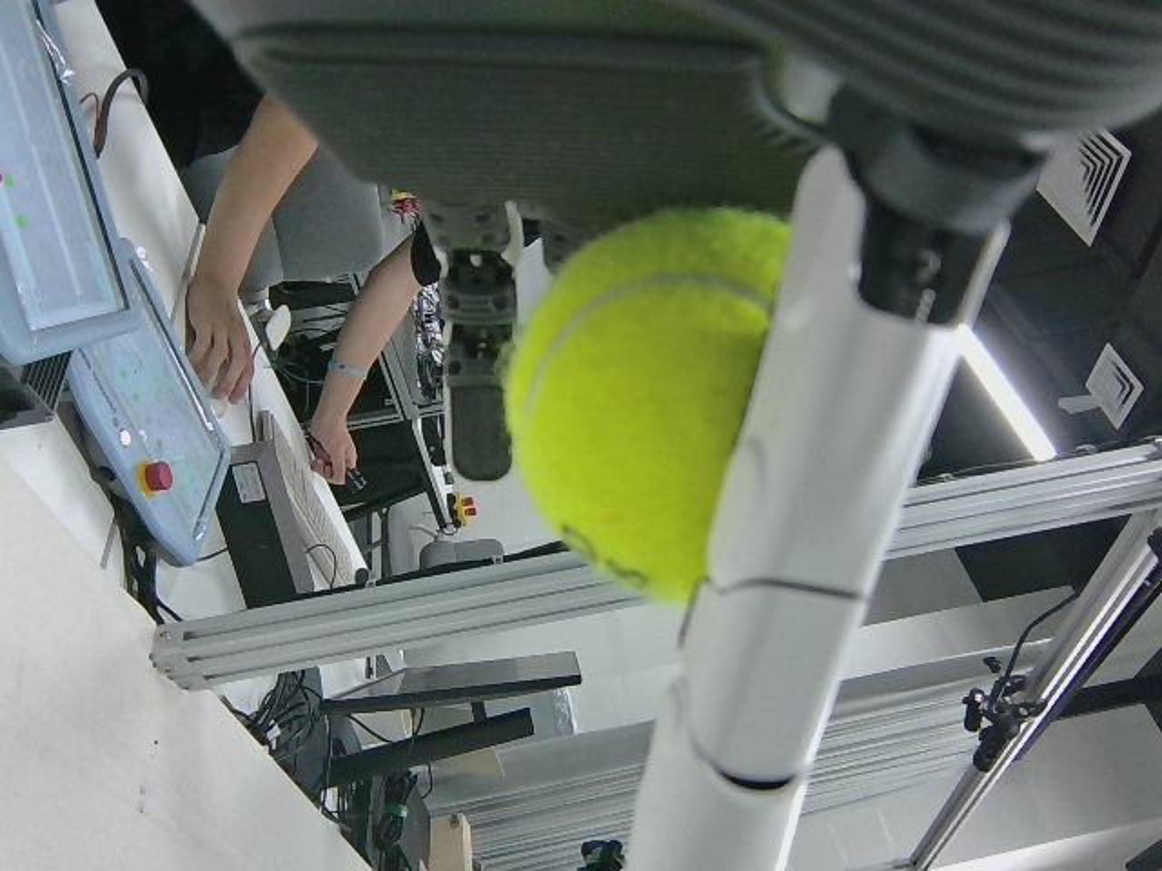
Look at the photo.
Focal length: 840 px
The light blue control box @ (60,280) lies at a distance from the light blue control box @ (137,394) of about 24.2 cm.
